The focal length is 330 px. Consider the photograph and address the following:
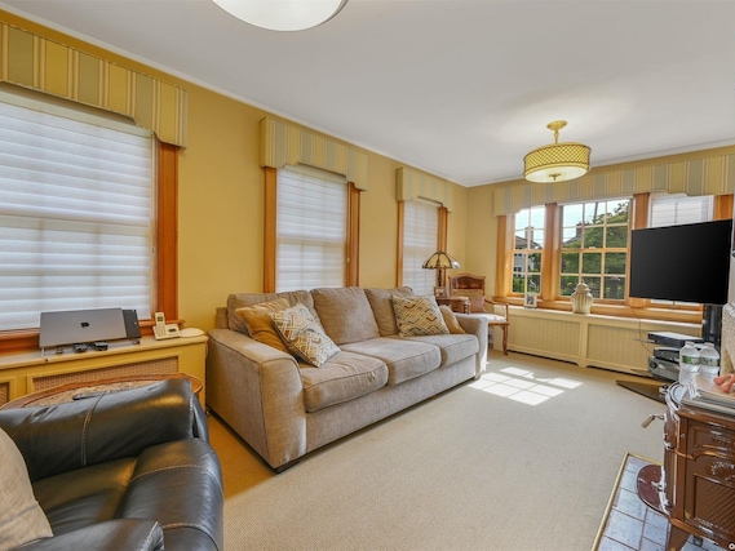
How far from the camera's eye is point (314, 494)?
167 centimetres

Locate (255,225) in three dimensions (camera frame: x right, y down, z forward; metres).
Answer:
(-0.96, -0.43, 2.81)

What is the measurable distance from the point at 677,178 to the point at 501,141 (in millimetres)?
1921

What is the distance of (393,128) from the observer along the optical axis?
10.6 feet

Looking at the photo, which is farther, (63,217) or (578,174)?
(578,174)

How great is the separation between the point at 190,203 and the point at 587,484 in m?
3.06

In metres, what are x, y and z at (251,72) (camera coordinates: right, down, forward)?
(-0.82, -1.43, 2.33)

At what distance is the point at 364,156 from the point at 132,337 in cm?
266

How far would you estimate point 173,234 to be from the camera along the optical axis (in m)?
2.35

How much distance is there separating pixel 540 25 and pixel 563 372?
3329 millimetres

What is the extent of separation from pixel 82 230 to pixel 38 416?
4.39ft

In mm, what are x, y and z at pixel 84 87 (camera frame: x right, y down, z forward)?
(-1684, -1122, 1950)

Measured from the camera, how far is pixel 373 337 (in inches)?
124

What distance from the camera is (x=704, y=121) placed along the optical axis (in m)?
2.94

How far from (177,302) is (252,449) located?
116 cm

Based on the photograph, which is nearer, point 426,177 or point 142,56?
point 142,56

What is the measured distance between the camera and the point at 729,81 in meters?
2.33

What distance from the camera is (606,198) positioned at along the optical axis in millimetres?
4057

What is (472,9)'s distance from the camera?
1726mm

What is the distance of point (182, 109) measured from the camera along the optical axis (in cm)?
233

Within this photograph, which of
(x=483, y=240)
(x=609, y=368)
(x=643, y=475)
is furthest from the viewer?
(x=483, y=240)

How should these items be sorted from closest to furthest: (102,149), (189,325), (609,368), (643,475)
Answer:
(643,475), (102,149), (189,325), (609,368)
